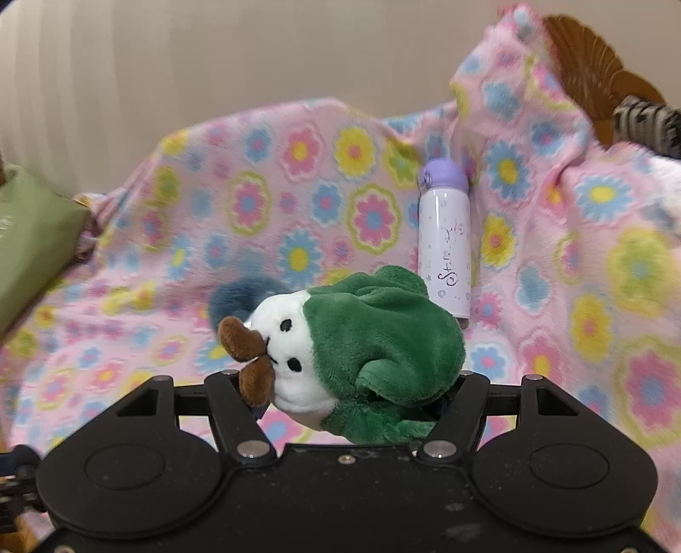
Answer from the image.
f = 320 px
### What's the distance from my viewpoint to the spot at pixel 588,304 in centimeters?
20.2 centimetres.

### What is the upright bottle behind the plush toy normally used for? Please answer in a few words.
Holding drinks

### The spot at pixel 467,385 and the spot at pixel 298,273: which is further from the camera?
The spot at pixel 298,273.

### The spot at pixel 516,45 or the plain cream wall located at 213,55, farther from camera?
The plain cream wall located at 213,55.

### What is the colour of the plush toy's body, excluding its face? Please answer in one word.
Green

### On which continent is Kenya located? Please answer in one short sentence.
Kenya is located in Africa.

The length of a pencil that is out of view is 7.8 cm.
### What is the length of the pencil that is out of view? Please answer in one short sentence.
The pencil is 7.8 cm long.

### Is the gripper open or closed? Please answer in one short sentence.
The gripper is open, with its fingers apart on either side of the plush toy.

